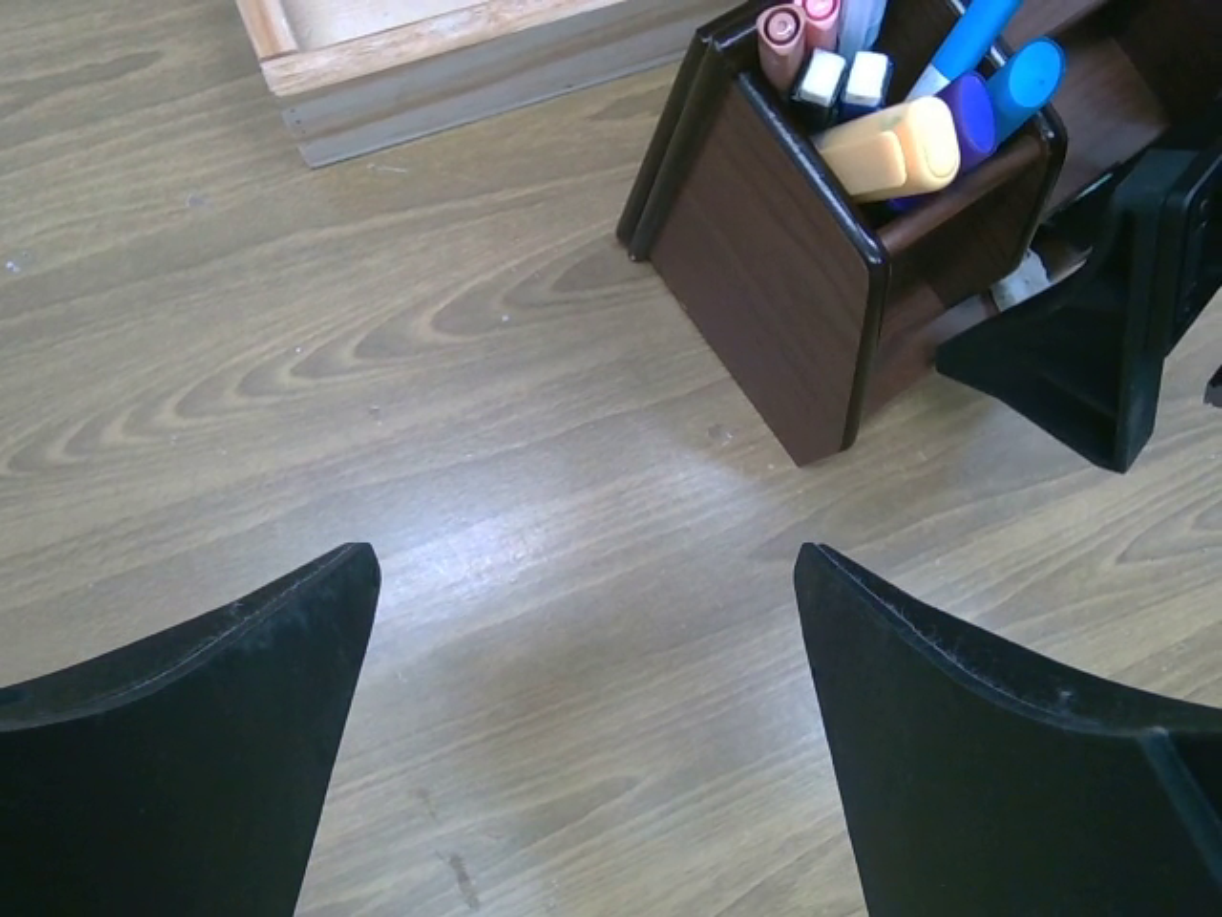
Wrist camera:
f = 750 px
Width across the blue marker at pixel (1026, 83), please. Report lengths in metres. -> ~0.016 m
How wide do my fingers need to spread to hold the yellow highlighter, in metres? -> ~0.023 m
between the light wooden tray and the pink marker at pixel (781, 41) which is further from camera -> the light wooden tray
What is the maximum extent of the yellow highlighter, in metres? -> ~0.034 m
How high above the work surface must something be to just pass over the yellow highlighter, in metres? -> ~0.163 m
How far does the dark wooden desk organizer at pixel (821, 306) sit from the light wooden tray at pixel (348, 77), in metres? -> ~0.208 m
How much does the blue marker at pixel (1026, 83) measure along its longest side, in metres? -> ~0.025 m
